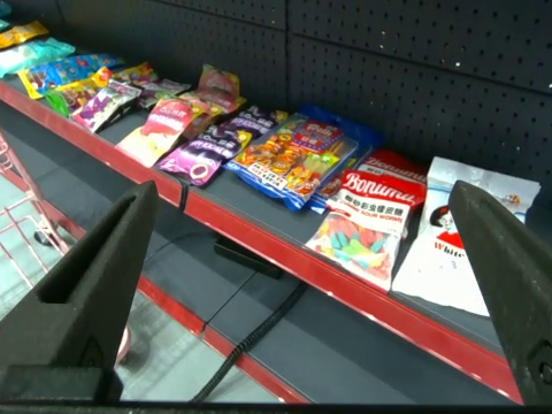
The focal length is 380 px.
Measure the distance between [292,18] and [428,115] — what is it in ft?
0.956

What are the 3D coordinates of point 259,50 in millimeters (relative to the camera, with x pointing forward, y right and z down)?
(761, -32, -315)

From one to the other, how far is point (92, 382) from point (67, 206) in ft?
4.269

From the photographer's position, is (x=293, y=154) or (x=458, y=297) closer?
(x=458, y=297)

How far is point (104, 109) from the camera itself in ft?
2.659

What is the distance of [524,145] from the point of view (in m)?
0.573

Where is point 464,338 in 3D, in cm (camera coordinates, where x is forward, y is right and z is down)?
(45.6, 22.6, 15.8)

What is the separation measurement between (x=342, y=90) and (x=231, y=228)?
0.328 metres

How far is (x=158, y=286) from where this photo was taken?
100.4 cm

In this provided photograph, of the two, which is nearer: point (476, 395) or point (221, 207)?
point (221, 207)

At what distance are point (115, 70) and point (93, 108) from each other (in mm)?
242

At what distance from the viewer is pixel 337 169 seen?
632mm

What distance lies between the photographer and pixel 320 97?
74.0cm

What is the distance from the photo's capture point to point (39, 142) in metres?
1.444

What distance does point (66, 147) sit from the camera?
140.5cm

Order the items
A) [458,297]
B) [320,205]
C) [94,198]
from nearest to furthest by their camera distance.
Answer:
[458,297] < [320,205] < [94,198]

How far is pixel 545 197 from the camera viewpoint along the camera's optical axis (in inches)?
23.53

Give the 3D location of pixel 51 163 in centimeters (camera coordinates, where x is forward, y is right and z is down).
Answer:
(135.3, -80.4, -15.4)

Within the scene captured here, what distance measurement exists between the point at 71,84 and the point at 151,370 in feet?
2.398

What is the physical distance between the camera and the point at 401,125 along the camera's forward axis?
67.4 cm

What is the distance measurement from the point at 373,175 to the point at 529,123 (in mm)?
233

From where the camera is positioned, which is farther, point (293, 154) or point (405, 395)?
point (405, 395)

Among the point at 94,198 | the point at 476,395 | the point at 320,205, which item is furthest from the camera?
the point at 94,198
